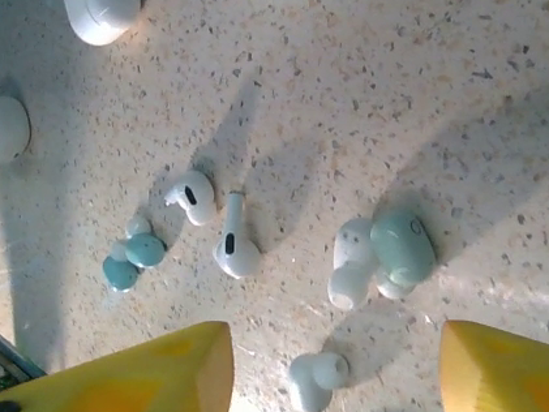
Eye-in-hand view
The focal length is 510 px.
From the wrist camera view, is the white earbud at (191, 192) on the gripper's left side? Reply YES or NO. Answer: YES
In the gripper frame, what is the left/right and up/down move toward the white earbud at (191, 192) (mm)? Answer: left 57mm; down 31mm
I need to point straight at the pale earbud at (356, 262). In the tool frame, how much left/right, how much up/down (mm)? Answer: right 7mm; down 22mm
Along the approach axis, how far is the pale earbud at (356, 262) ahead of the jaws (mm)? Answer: 53mm
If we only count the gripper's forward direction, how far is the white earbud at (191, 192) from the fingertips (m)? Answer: 0.109m
